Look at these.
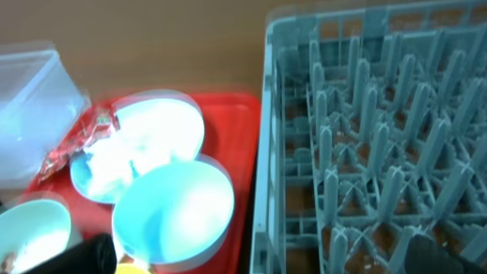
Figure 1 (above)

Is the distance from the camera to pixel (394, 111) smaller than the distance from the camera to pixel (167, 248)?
no
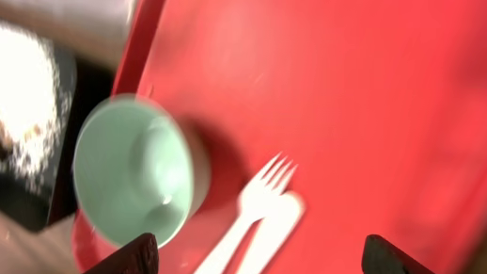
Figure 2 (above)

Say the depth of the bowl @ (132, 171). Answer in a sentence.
I'd estimate 28.7cm.
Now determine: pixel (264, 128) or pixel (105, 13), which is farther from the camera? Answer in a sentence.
Pixel (105, 13) is deeper.
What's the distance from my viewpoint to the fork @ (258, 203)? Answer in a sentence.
The fork @ (258, 203) sits about 24.3cm away.
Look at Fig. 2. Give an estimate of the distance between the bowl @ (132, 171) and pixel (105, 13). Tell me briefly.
Somewhere around 15.0cm.
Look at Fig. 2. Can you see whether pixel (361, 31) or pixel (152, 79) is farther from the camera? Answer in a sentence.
Pixel (152, 79) is farther.
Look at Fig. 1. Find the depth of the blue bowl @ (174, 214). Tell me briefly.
35.2cm or so.
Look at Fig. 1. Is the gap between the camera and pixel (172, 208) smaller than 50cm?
yes
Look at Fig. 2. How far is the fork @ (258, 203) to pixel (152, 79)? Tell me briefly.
Around 14.5cm.
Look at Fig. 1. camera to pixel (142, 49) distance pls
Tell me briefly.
About 65.6cm.
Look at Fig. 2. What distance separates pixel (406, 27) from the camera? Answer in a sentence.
Its depth is about 19.3cm.
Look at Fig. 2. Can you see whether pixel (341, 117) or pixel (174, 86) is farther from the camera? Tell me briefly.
Probably pixel (174, 86).
